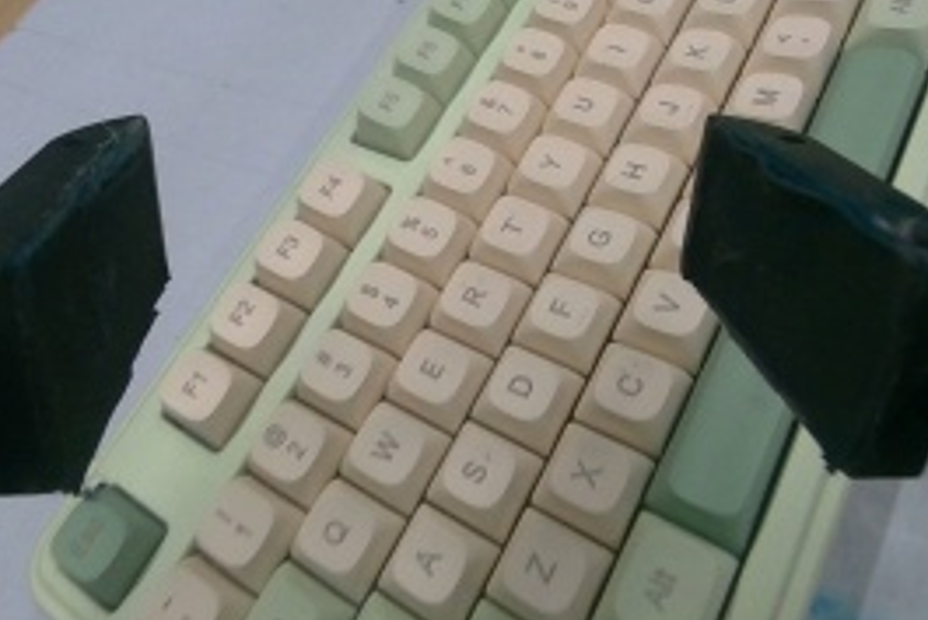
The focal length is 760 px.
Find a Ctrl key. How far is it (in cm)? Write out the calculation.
Location: (110, 537)
Edge pixels: (68, 516), (141, 571)
Size in the image = √((141 - 68)² + (571 - 516)²) = 91 px
Actual size ≈ 1.9 cm
Depth = focal length × actual size / size in the image = 760 × 1.9 / 91 = 15.9 cm
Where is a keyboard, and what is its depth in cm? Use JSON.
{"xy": [460, 436], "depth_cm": 15.2}
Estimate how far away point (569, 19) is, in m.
0.199
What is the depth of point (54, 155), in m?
0.093
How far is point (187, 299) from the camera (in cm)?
23.7
